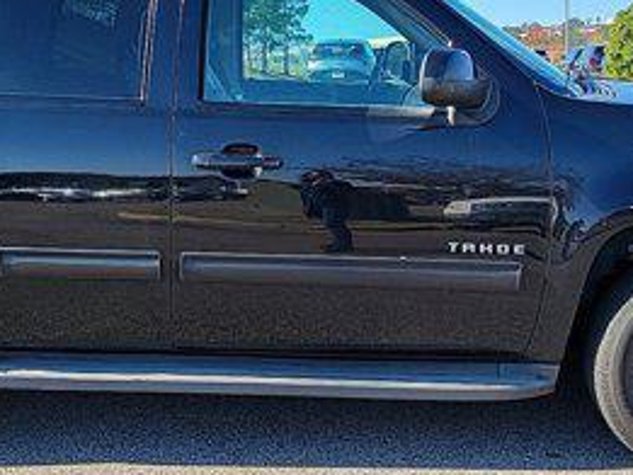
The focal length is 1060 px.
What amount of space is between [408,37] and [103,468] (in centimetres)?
193

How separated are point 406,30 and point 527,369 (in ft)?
4.28

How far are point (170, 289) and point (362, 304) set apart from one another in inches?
27.0

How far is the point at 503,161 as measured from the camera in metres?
3.72

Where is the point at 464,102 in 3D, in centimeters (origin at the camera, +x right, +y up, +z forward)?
(50, 46, 362)

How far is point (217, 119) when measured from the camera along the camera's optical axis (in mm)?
3730

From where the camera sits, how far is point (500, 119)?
3737mm

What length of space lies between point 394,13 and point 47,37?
1276 millimetres

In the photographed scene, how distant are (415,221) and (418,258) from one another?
5.1 inches

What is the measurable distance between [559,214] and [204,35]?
4.61ft

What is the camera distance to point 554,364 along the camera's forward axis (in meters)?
3.88

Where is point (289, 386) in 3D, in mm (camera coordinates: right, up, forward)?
(-96, -525, 3763)

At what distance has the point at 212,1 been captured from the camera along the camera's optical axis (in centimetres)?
385

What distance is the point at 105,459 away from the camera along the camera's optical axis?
3955mm

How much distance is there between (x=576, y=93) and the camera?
389 centimetres

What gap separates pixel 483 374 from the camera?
3.84 metres

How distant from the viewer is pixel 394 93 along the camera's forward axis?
3.84 m

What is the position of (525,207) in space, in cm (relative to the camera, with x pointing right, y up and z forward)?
(72, 11, 372)
